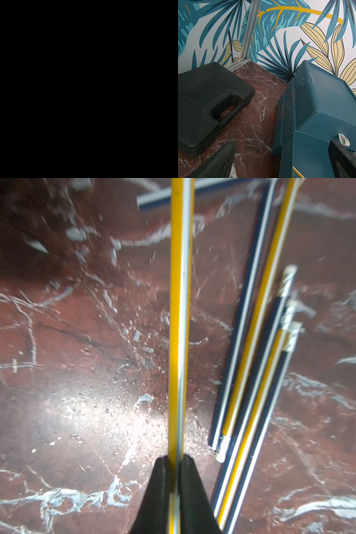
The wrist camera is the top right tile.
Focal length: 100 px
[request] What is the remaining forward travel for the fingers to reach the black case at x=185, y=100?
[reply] 14.1 centimetres ahead.
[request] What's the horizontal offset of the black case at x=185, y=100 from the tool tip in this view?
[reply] 23.3 centimetres to the left, roughly.
